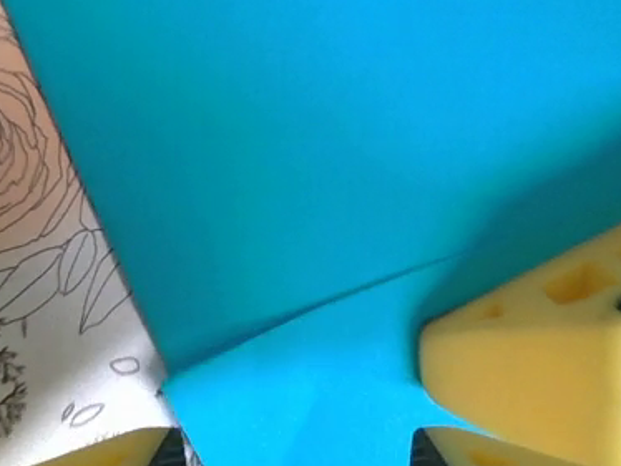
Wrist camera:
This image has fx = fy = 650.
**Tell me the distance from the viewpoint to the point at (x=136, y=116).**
Estimated at 11.0cm.

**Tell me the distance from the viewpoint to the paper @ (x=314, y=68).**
Estimated at 11.9cm.

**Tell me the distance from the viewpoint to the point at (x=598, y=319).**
Estimated at 9.9cm.

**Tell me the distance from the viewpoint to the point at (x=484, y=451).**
Estimated at 8.1cm.

